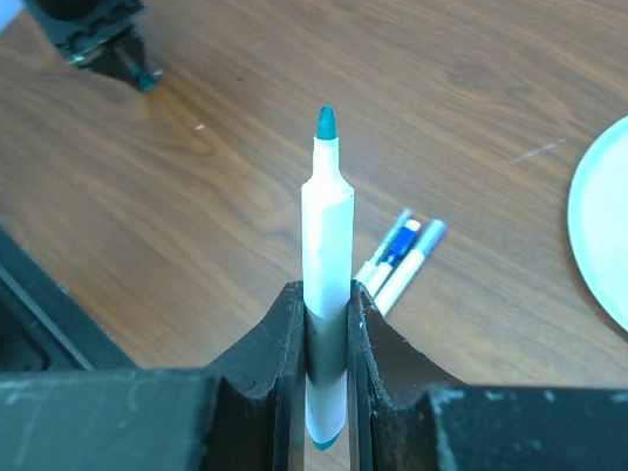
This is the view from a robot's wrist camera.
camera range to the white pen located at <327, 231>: 0.11 meters
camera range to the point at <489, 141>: 0.38 meters
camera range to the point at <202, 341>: 0.38 meters
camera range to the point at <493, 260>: 0.35 meters
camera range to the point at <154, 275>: 0.41 meters
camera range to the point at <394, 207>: 0.38 meters
